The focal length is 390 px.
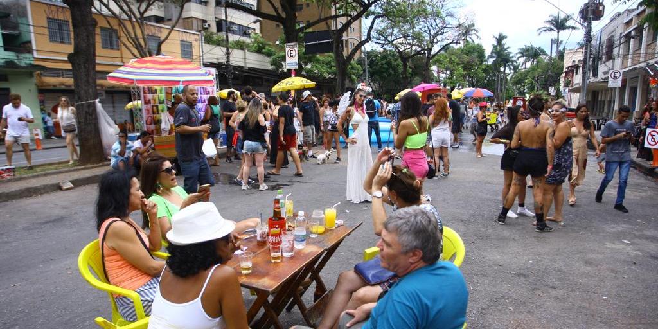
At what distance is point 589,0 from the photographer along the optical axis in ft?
57.2

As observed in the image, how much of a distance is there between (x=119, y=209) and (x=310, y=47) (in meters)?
15.5

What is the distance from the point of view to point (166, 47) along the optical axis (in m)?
26.1

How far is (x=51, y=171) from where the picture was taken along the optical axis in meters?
8.55

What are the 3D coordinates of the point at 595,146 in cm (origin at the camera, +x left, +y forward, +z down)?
(-447, 654, -30)

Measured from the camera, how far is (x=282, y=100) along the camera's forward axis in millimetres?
9062

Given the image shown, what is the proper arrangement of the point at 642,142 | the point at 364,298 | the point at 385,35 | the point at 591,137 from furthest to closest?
the point at 385,35
the point at 642,142
the point at 591,137
the point at 364,298

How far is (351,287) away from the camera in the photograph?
2.53 meters

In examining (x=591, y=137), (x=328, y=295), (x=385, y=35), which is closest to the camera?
(x=328, y=295)

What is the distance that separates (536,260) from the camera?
4285mm

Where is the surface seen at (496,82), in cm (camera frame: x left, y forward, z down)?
(-3196, 7438, -1564)

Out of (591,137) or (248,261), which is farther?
(591,137)

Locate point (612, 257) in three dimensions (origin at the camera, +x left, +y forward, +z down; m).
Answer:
(-3.18, 4.36, 1.04)

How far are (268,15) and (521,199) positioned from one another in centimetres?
1366

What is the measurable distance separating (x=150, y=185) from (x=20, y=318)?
1.51 metres

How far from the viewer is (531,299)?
136 inches

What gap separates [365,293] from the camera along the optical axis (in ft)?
7.79

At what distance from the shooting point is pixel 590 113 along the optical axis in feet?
146

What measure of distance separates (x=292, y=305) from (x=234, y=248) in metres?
1.07

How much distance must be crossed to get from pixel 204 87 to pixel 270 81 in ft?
73.9

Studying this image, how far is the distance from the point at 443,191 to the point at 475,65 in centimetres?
5491

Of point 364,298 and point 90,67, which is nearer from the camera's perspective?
point 364,298

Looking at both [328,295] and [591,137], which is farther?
[591,137]
